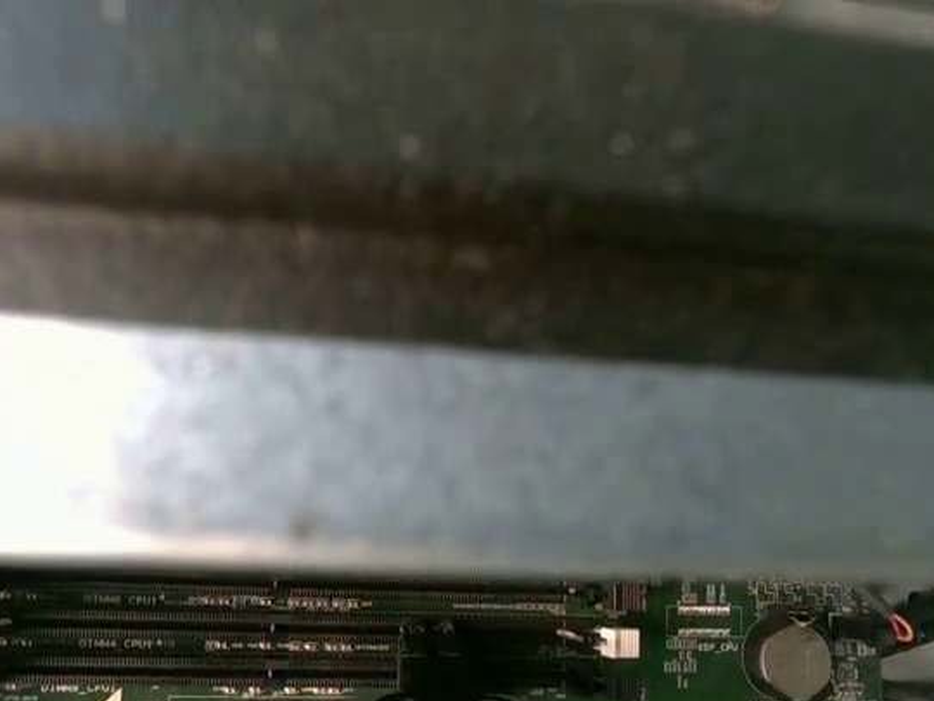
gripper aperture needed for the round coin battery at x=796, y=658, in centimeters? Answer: That'd be about 2.1 cm.
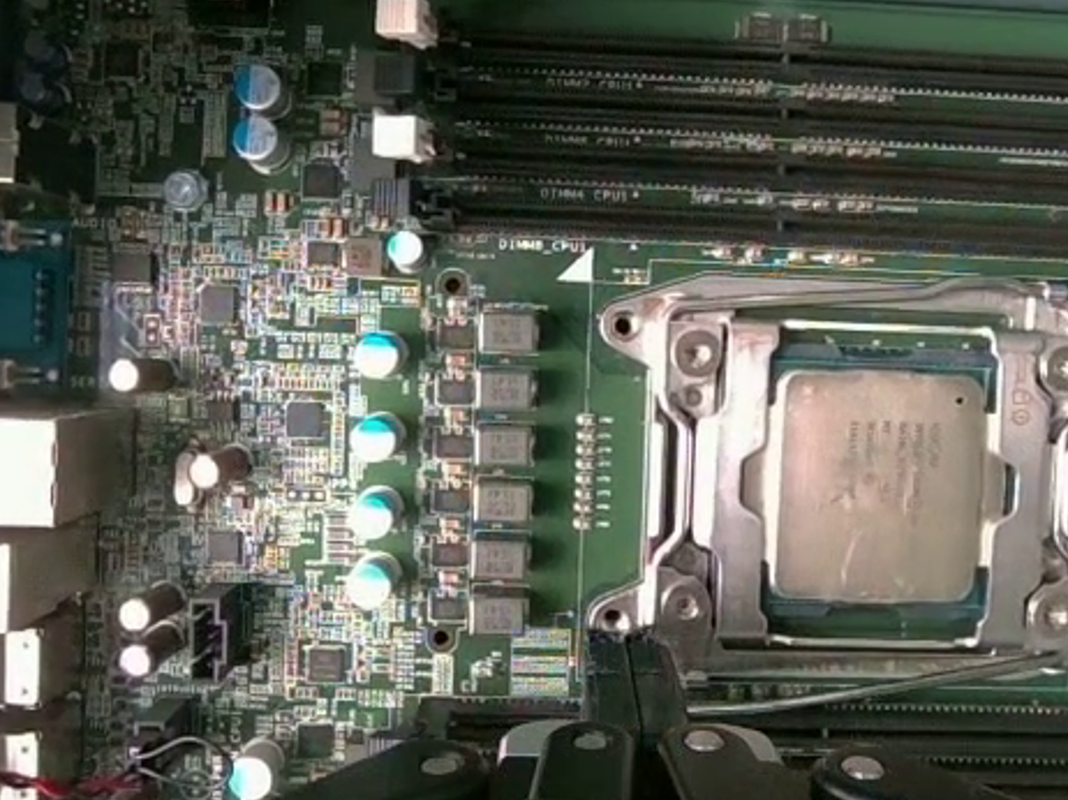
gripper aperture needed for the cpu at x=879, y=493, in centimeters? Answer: That'd be about 4.1 cm.
